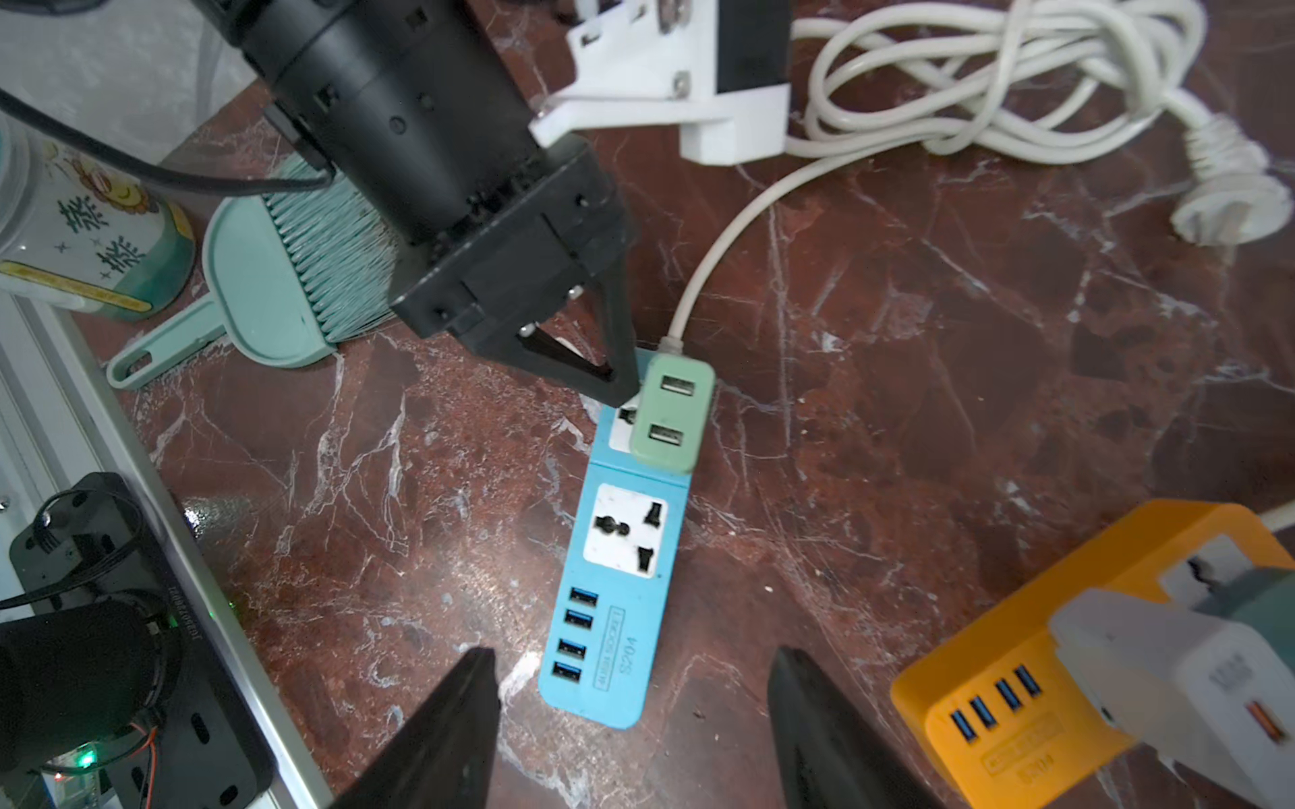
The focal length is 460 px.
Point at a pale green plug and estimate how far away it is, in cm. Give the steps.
Location: (670, 413)
Opposite edges: (657, 468), (684, 357)
Size in pixels = √((684 - 657)² + (468 - 357)²) = 114 px
Physical size ≈ 4.0 cm
Distance from the camera = focal length · physical size / size in pixels = 460 · 4.0 / 114 = 16.1 cm
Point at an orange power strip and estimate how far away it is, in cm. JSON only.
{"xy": [1017, 666], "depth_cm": 18.7}
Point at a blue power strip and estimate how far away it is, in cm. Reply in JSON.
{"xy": [624, 561], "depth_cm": 20.9}
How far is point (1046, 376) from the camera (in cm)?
23.0
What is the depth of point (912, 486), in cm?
22.9
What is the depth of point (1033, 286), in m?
0.237
